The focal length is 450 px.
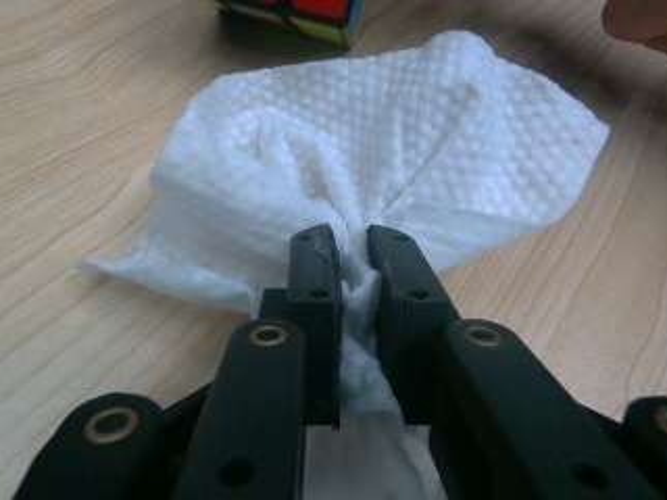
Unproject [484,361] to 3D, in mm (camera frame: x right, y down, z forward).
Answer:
(21, 16, 66)

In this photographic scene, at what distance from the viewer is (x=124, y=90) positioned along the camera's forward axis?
0.15 meters

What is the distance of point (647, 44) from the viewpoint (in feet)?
0.54

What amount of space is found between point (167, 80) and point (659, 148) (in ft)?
0.59

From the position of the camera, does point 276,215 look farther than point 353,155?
No

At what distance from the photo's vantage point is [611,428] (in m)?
0.07

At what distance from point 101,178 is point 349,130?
73 millimetres

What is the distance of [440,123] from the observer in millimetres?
120

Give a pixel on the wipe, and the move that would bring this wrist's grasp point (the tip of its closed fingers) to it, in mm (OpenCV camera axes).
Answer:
(386, 134), offset (11, -39, 8)

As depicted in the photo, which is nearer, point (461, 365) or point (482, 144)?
point (461, 365)

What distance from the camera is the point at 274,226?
100 millimetres

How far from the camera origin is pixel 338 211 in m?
0.11

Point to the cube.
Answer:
(292, 17)

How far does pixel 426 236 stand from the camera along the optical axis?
0.370 feet

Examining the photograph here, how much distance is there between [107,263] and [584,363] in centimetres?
12.8

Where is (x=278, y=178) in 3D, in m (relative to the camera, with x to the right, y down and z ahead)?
(-0.014, -0.018, 0.112)

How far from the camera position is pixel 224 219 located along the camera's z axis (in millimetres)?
102

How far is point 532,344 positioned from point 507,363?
65mm

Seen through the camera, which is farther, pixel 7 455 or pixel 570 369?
pixel 570 369
